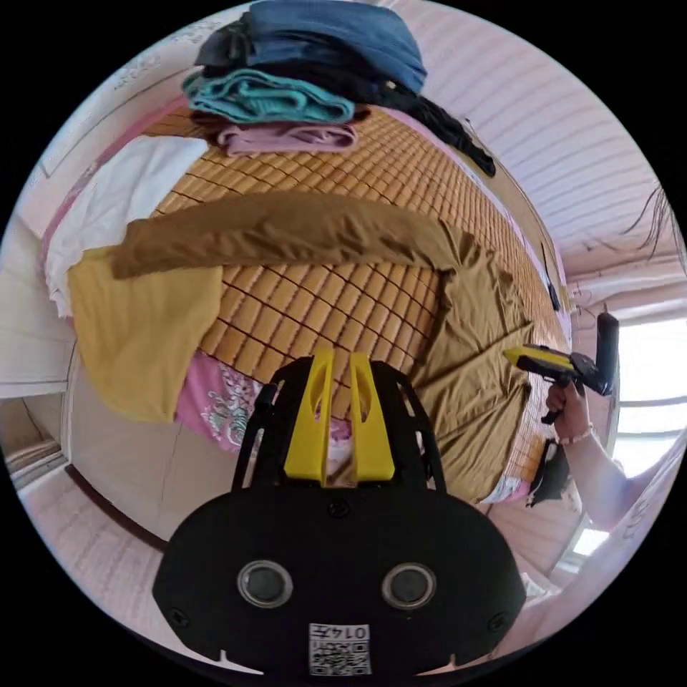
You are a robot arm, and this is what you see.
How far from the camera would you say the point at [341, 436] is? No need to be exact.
The depth is 20 centimeters.
